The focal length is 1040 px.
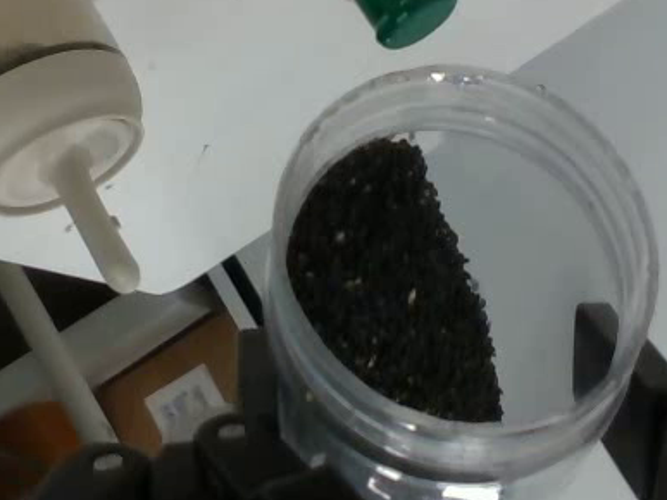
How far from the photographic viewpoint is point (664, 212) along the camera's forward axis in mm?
1093

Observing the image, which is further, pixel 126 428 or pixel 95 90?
pixel 126 428

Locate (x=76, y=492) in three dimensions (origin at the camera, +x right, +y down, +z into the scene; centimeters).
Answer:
(-3.2, 3.0, 12.8)

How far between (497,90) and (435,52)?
0.597 m

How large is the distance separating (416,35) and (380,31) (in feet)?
0.058

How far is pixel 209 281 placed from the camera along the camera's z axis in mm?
1484

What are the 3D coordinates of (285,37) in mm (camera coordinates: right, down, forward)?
(-28, -125, 606)

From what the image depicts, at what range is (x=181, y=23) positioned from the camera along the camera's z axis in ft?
1.722

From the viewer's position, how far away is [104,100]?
38.1cm

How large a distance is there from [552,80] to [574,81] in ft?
0.075

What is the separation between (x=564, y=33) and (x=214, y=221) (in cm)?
33.8

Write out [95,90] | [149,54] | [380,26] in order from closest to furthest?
1. [95,90]
2. [380,26]
3. [149,54]

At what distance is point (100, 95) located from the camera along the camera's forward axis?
1.245 feet

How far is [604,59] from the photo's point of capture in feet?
3.578

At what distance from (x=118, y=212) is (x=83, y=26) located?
1.069ft

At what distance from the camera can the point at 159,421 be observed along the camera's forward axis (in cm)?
149.6

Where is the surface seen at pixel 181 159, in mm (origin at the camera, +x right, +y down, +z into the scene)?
(-100, -60, 683)

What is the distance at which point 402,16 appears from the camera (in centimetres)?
40.2

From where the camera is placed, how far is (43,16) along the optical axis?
38.0 cm

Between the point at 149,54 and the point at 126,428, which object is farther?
the point at 126,428

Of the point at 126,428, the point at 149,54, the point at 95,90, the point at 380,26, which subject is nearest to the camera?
the point at 95,90

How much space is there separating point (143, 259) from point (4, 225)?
0.212 m
